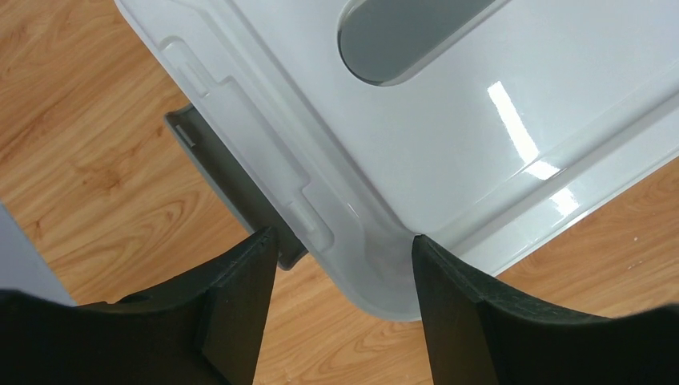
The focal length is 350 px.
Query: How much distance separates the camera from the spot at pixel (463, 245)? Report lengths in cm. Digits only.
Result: 14.4
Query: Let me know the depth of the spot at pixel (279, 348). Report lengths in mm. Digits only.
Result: 336
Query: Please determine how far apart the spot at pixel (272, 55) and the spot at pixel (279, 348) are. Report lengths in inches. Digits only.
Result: 11.4
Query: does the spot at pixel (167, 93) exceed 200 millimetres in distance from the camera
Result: yes
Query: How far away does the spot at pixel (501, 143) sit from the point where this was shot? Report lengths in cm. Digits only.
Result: 13.4
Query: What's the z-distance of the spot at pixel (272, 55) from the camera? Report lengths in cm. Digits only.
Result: 13.5
